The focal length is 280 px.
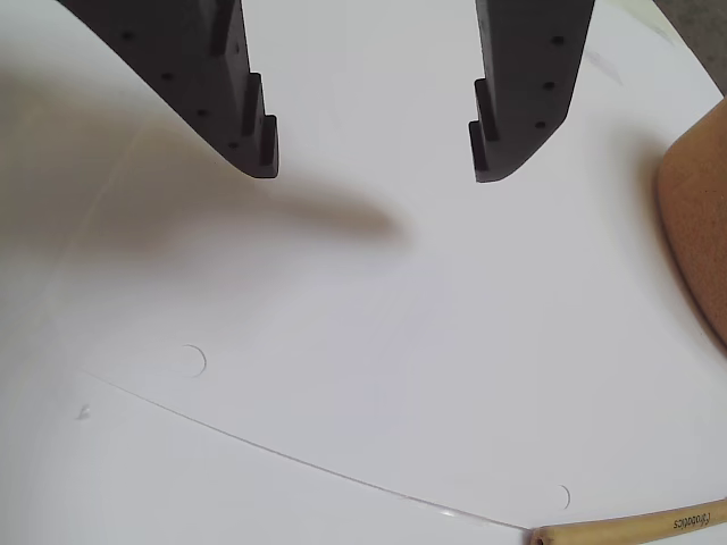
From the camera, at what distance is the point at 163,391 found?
108 mm

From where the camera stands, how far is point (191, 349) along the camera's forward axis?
11.5cm

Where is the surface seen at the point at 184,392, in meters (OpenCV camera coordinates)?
(-0.067, 0.047, 0.110)

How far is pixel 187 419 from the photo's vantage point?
10.7cm

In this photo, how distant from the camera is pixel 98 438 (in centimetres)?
9.7

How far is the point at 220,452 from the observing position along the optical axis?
0.106 metres

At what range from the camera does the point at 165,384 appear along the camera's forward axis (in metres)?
0.108

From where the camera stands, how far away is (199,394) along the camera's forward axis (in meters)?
0.111

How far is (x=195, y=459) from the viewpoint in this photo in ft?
0.339
